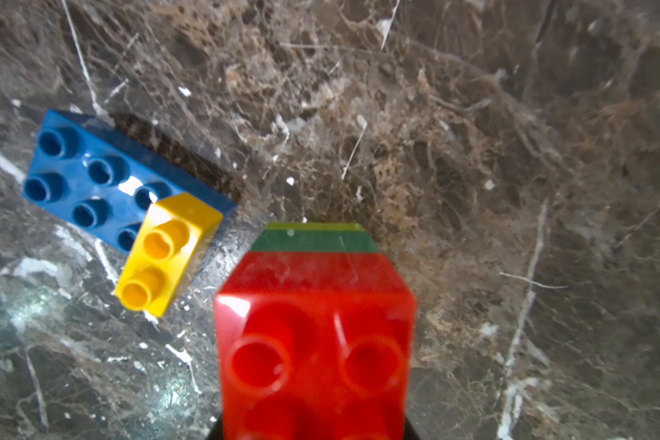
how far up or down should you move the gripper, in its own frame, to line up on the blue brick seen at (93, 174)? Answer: up 0.064 m
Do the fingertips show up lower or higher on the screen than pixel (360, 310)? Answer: lower
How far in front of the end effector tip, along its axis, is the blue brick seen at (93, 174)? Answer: roughly 0.021 m
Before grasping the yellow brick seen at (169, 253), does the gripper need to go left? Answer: yes
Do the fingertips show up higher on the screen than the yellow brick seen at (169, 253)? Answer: no
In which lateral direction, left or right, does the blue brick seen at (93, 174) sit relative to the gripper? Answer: left
